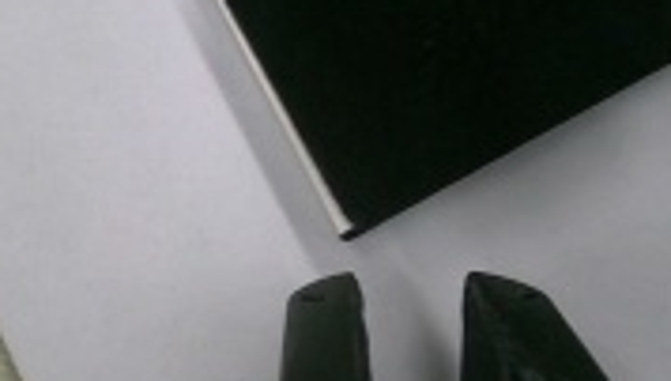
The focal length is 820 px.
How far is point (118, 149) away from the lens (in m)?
0.133

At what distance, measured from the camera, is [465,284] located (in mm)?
119

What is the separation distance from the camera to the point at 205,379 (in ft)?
0.412

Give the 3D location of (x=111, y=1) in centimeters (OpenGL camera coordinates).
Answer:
(-3.6, 3.0, -13.7)

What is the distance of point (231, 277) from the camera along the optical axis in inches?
5.03

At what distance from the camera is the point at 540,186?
0.404 ft

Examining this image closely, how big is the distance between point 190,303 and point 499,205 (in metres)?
0.050

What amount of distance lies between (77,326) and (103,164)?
26mm

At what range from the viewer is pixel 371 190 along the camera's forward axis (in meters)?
0.125

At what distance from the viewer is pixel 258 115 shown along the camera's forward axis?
13.1 centimetres

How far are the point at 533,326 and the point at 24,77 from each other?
9.5cm

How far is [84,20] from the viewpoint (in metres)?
0.138

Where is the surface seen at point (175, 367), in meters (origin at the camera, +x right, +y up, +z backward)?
(-0.025, -0.028, -0.127)

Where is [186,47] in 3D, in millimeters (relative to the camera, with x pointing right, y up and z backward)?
(-24, 23, -134)

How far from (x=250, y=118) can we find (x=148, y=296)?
0.032 metres

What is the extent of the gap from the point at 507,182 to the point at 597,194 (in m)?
0.013

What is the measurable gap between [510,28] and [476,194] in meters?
0.025

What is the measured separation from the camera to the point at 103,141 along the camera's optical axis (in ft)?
0.440
